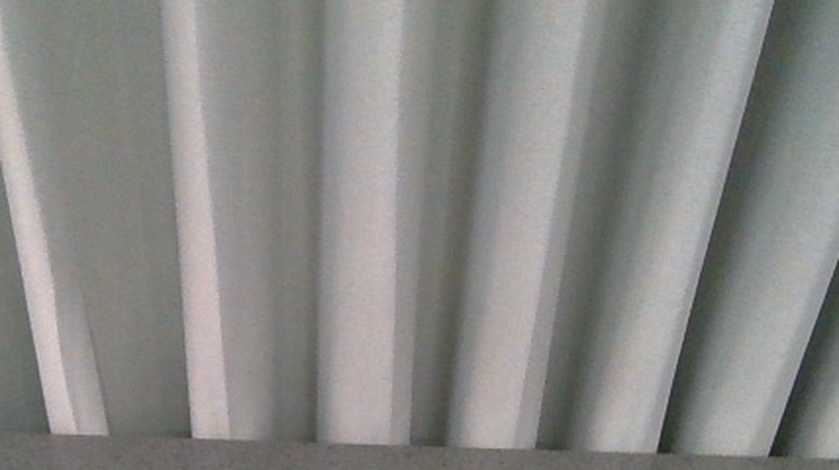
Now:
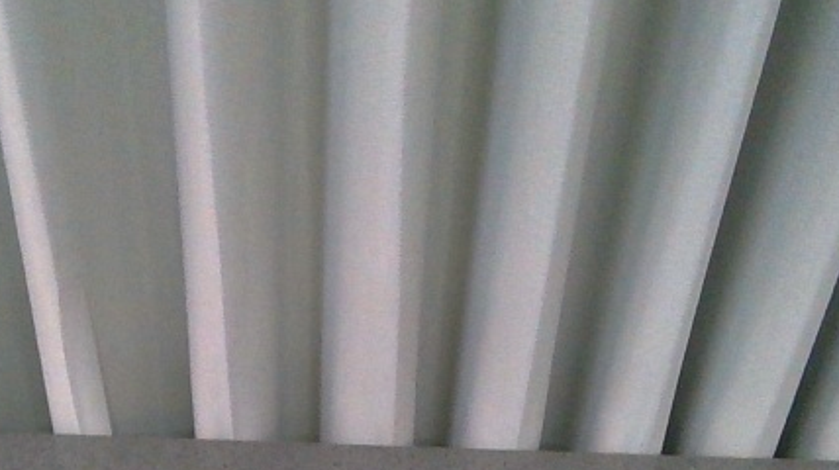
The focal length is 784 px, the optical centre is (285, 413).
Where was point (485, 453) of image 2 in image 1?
[481, 452]
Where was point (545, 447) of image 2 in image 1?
[542, 446]
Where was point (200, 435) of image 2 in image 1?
[197, 435]
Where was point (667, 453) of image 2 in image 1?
[663, 451]
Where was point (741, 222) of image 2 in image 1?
[736, 220]
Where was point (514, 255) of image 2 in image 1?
[510, 254]
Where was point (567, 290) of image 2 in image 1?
[563, 289]
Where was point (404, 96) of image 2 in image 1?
[399, 96]
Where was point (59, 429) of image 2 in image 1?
[56, 429]
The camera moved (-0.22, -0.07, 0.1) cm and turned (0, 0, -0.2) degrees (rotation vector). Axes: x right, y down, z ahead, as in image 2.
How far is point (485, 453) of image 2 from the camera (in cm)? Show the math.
Match in image 1: (481, 452)
Lens distortion: small
Without the rotation = (481, 452) rotated by (0, 0, 0.2) degrees = (481, 453)
Parallax in x = 481 - 485 = -4 px, too small to triangulate
Depth by eye ~ 64.2 cm
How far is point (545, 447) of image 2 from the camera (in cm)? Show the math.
Match in image 1: (542, 446)
Lens distortion: small
Without the rotation = (542, 446) rotated by (0, 0, 0.2) degrees = (542, 447)
Parallax in x = 542 - 545 = -3 px, too small to triangulate
Depth by eye ~ 67.7 cm
